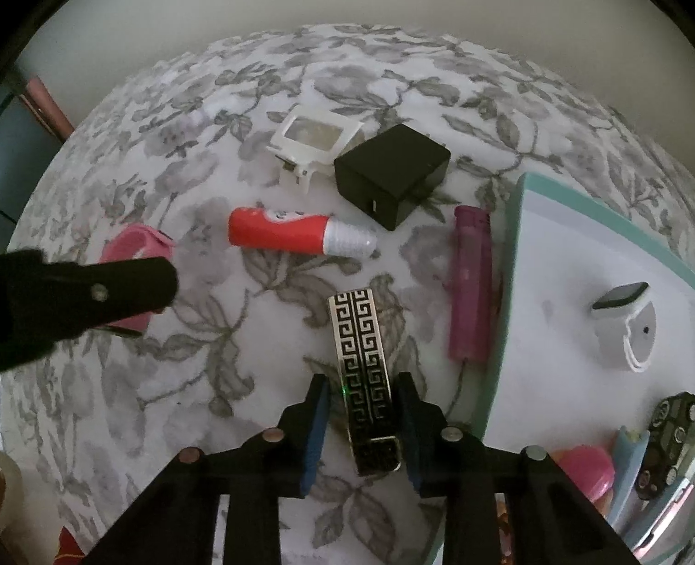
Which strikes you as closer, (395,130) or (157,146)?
(395,130)

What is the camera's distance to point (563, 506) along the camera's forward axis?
0.037 meters

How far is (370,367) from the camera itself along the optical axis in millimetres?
111

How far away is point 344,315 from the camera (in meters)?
0.121

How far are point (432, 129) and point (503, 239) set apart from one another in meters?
0.094

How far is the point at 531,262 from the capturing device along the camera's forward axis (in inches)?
5.17

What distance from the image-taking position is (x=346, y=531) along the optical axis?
0.096 metres

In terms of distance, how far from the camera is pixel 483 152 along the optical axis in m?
0.162

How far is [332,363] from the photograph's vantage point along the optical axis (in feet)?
0.419

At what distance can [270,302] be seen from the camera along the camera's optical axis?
0.141 meters

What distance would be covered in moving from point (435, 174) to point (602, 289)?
124 millimetres

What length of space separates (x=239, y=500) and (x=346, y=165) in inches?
5.50

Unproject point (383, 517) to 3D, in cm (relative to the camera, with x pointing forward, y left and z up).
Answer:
(9.8, -1.6, -10.9)

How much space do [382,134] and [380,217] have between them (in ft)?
0.159

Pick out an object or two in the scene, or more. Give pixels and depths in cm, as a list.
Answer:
- patterned lighter (363, 370): 11.0 cm
- floral cloth (206, 378): 13.0 cm

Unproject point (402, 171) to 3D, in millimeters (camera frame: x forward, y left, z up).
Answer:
(129, -26, 55)

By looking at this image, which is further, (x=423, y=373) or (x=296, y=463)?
(x=423, y=373)

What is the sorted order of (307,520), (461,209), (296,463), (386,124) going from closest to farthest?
(296,463), (307,520), (461,209), (386,124)
